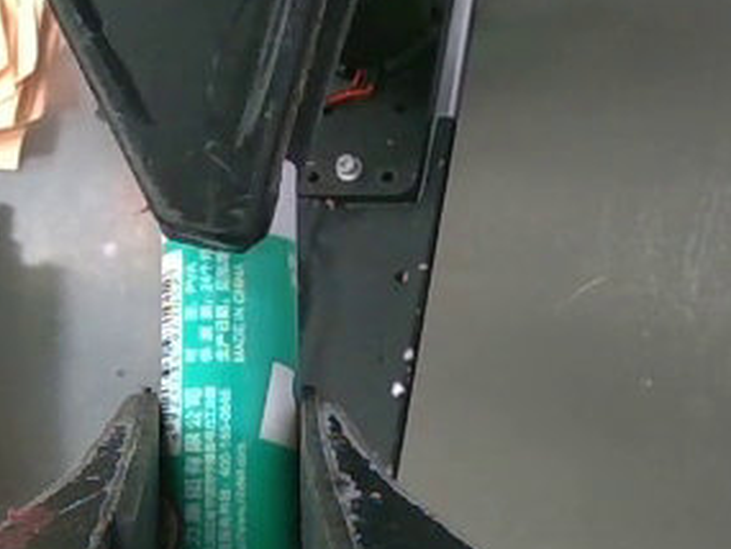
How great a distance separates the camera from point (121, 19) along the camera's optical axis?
12.3 centimetres

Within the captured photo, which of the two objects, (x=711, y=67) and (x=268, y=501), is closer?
(x=268, y=501)

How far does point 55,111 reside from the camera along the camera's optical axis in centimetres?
60.7

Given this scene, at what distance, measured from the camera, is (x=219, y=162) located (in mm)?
122

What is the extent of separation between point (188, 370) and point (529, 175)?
1.243 ft

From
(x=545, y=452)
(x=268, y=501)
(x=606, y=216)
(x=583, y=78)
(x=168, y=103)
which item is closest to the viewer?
(x=268, y=501)

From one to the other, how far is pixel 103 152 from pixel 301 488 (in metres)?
0.51

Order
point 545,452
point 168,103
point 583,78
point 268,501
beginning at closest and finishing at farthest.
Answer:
point 268,501 < point 168,103 < point 545,452 < point 583,78

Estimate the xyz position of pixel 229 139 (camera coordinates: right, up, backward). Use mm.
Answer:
(-17, 16, -122)

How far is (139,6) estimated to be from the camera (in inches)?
4.84

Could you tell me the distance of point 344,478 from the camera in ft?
0.36

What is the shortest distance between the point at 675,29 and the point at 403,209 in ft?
0.51

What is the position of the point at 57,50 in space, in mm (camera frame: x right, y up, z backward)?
(-196, 143, -625)

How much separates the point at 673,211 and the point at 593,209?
34 millimetres

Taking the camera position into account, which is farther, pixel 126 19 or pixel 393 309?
pixel 393 309

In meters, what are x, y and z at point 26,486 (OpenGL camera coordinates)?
(-0.175, -0.109, -0.503)

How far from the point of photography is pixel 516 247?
0.48 meters

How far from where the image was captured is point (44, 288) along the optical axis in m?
0.55

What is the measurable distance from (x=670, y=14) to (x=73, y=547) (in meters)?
0.47

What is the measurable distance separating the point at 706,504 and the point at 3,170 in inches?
17.03

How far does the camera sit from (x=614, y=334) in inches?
17.59

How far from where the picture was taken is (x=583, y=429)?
435 millimetres

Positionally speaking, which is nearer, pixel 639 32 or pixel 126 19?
pixel 126 19
